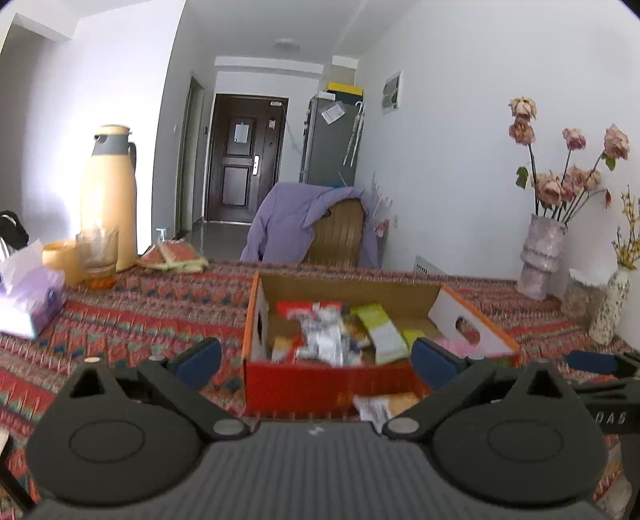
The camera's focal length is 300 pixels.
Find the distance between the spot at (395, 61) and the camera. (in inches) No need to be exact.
80 inches, roughly.
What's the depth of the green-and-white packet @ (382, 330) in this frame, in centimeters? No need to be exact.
I'd say 42 centimeters.
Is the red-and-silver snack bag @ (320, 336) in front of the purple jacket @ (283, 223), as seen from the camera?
Yep
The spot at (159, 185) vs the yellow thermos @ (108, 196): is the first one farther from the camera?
Yep
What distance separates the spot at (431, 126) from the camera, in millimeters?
I'd estimate 1568 millimeters.
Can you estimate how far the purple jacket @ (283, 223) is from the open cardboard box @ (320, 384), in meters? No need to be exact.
It's about 1.04 meters.
